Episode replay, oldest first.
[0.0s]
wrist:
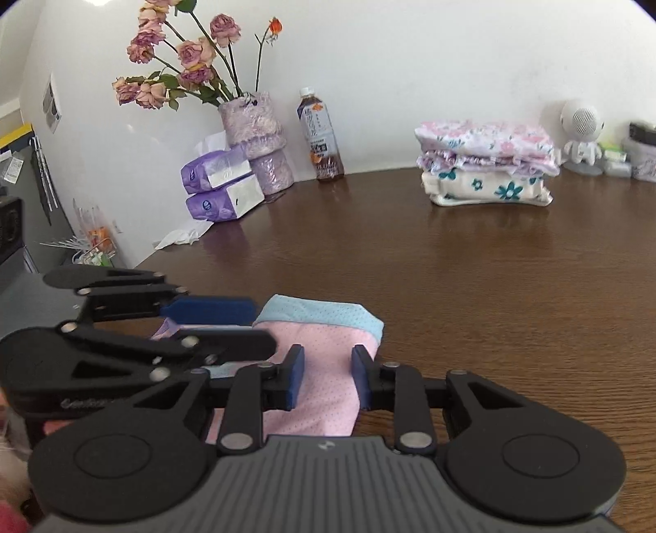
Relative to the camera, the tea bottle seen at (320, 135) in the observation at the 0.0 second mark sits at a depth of 59.0 centimetres.
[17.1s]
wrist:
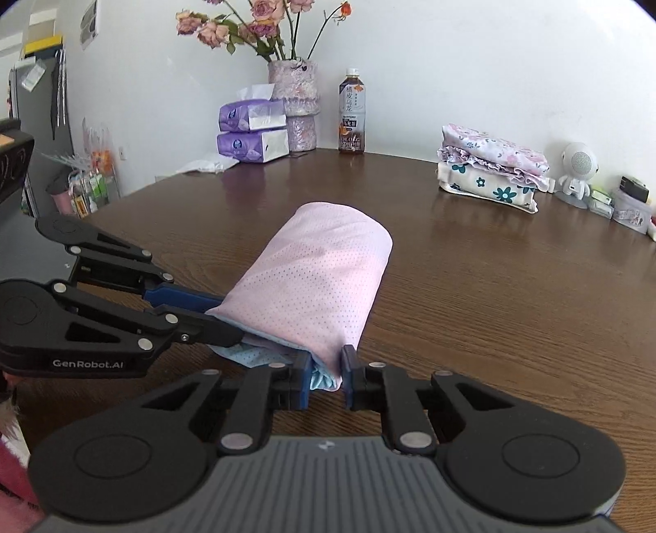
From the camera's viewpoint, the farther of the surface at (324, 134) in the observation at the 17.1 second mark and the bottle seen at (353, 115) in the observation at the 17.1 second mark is the surface at (324, 134) in the observation at the 17.1 second mark.
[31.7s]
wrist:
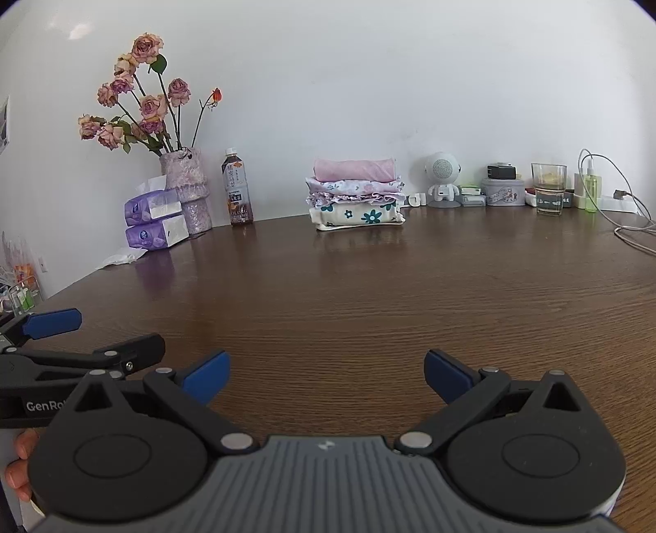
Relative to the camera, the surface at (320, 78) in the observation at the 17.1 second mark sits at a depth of 67.3 centimetres.
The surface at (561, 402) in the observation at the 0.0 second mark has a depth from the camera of 12.7 centimetres.
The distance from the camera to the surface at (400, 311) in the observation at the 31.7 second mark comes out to 25.9 centimetres.
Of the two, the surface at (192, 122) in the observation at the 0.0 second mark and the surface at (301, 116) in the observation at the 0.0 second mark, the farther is the surface at (192, 122) in the observation at the 0.0 second mark.
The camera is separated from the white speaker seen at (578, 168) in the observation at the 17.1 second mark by 43.1 centimetres.
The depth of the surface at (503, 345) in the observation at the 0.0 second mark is 17.8 centimetres.
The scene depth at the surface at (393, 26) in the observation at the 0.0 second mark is 43.4 centimetres.
